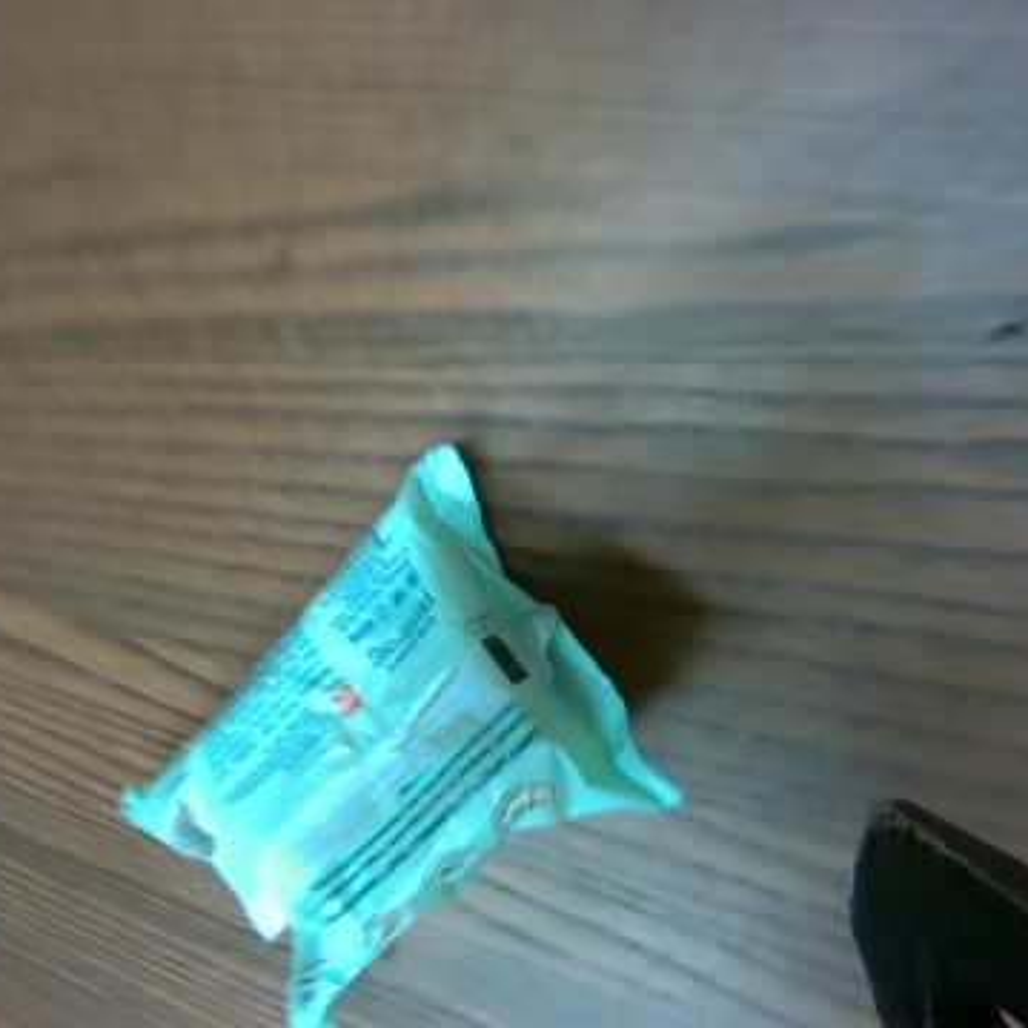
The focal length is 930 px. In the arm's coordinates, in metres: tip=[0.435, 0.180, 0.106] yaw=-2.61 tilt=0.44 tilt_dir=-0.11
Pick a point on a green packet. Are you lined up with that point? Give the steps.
Green packet: at (422, 728)
Spot straight below the gripper: (595, 591)
Error right in the picture ≈ -0.024 m
Error up in the picture ≈ -0.019 m
Picture right, in the arm's axes = (cos(yaw), sin(yaw)) = (cos(-2.61), sin(-2.61)) = (-0.862, -0.507)
Picture up, in the arm's axes = (-sin(yaw), cos(yaw)) = (0.507, -0.862)
Move = error right × picture right + error up × picture up = -0.024 × (-0.862, -0.507) + (-0.019) × (0.507, -0.862) = (0.011, 0.029) m
Target = tip + move = (0.435, 0.180) + (0.011, 0.029) = (0.446, 0.209) m
Distance to move = √(0.011² + 0.029²) = 0.031 m
Lined up (within 0.02 m)? 0.031 ≥ 0.02, so no
